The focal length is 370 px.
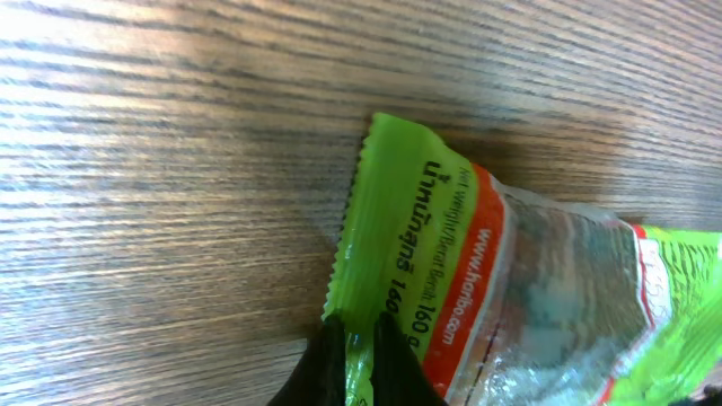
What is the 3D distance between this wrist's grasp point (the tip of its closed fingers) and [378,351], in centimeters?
2.3

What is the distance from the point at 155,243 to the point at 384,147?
54 mm

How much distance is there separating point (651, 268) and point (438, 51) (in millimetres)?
102

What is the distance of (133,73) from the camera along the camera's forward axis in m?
0.07

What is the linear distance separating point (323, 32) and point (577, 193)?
107mm

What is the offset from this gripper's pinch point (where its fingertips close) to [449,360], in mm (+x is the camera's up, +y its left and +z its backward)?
(-8, -24, -2)

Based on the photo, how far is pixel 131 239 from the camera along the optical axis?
7.3 centimetres

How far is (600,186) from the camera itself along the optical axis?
137 mm

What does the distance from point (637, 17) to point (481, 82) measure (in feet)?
0.22

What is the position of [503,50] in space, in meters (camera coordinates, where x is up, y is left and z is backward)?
(0.041, -0.038, -0.098)

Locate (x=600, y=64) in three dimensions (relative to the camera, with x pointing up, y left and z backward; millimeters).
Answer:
(45, -77, -116)

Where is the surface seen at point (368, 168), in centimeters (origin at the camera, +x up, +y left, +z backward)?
(0.8, -0.2, -8.8)

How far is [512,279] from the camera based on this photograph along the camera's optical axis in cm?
9.9

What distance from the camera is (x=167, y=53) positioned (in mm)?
66

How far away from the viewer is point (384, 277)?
91 mm

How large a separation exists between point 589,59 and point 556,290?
0.07 metres

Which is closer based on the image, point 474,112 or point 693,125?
point 474,112

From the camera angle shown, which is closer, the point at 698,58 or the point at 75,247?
the point at 75,247

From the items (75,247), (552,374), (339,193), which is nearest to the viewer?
(75,247)

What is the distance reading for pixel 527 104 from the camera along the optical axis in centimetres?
10.8

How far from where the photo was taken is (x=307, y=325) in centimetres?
9.8

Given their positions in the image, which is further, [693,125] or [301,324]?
[693,125]

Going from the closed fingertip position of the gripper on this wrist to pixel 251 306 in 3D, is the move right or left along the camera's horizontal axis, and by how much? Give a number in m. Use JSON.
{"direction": "left", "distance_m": 0.026}

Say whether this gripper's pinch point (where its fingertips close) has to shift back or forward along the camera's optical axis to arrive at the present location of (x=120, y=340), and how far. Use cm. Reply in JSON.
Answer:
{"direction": "back", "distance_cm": 1.7}

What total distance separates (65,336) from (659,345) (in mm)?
175

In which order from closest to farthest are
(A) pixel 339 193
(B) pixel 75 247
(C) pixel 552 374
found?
(B) pixel 75 247 → (A) pixel 339 193 → (C) pixel 552 374

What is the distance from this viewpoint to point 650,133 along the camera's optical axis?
14.1 cm
